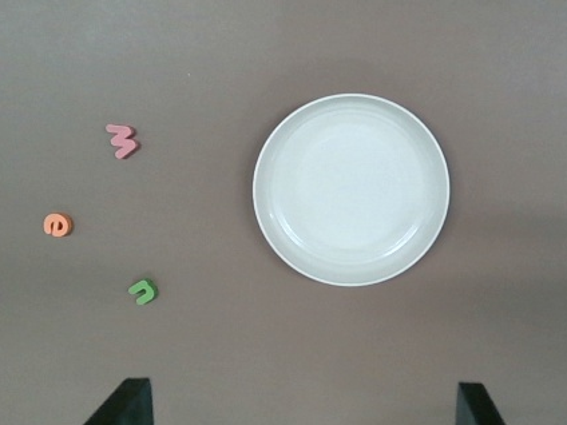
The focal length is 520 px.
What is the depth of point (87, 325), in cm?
58.0
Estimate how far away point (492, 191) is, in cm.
54.8
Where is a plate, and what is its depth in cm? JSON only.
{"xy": [349, 175], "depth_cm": 54.0}
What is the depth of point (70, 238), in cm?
55.8
